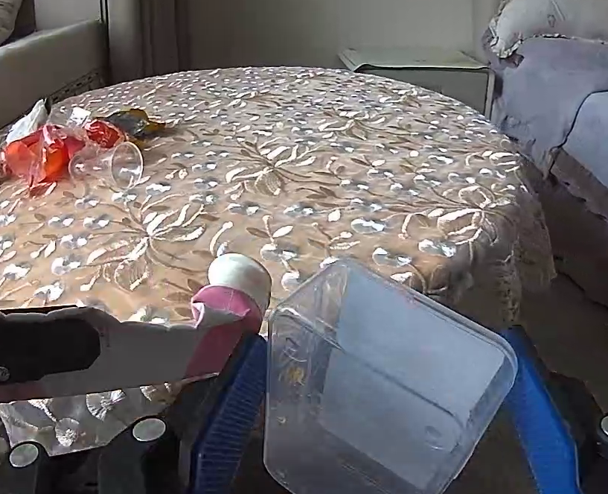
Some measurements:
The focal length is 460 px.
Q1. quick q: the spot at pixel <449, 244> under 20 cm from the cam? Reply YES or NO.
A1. NO.

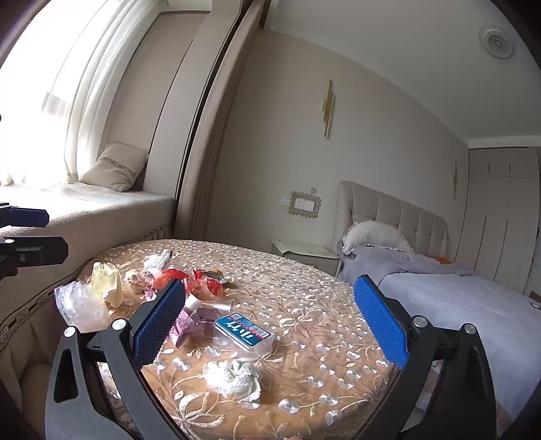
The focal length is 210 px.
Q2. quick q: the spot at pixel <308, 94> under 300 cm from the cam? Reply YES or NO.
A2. YES.

